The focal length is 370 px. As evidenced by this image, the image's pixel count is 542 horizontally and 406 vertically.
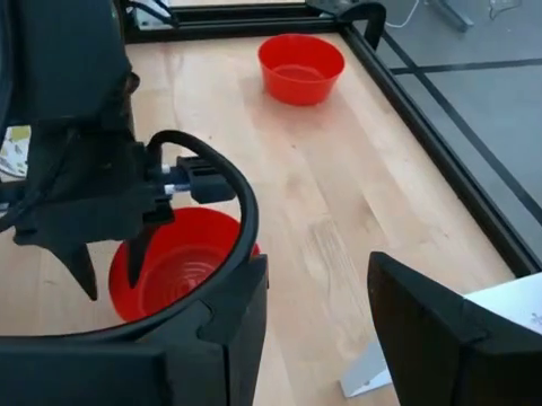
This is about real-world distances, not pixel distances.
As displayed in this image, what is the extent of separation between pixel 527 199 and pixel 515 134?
466 mm

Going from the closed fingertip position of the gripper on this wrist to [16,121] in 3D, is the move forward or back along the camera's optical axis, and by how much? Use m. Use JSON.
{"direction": "forward", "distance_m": 0.026}

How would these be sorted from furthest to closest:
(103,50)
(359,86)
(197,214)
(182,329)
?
(359,86) > (197,214) > (103,50) > (182,329)

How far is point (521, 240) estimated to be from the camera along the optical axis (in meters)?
0.363

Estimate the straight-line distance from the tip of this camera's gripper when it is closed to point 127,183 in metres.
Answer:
0.114

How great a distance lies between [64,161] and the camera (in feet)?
0.596

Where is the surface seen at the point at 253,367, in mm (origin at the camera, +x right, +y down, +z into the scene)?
(-4, 37, 81)

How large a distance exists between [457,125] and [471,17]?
1400 millimetres

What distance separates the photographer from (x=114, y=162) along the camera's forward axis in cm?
18.8

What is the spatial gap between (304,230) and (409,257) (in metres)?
0.109

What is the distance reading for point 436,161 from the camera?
1.459ft

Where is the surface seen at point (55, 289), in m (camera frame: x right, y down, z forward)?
(-0.184, 0.074, 0.313)

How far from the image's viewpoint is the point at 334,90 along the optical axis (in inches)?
20.64

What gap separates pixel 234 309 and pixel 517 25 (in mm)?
3506

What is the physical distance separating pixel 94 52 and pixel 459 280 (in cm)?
35.6

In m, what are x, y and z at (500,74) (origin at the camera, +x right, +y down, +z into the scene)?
(1.446, -0.806, 2.239)

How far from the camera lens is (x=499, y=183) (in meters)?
1.648

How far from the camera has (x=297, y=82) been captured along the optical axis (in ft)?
1.518

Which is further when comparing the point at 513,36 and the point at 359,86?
the point at 513,36

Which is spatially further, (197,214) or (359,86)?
(359,86)

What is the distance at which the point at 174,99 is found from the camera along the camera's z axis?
0.482 m

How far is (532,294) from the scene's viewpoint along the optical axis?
196 mm

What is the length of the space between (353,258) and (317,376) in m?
0.117

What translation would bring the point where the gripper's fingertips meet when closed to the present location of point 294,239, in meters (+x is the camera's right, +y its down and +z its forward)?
(0.010, 0.018, 0.256)

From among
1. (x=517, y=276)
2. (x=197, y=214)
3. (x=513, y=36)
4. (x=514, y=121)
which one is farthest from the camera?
(x=513, y=36)

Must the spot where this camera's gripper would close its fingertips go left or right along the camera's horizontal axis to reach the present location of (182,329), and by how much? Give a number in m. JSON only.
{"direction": "left", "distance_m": 0.028}
